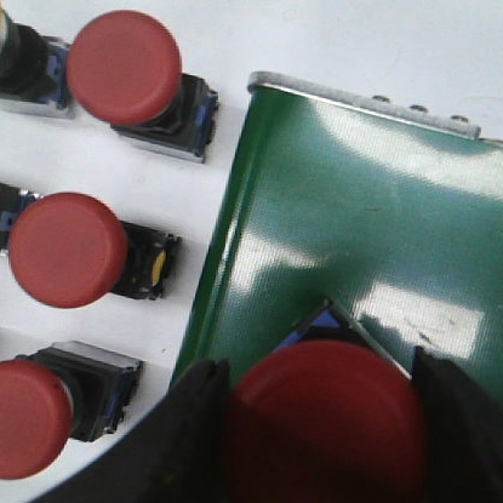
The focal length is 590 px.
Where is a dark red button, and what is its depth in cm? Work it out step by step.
Pixel: (324, 433)
Edge pixels: (223, 450), (426, 450)
Size in the image = 426 - 223 = 203 px
Actual size ~ 3.6 cm
Distance from the camera = focal length * actual size / size in the image = 590 * 3.6 / 203 = 10.5 cm
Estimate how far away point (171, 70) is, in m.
0.198
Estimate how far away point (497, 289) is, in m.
0.198
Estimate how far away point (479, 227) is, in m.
0.199
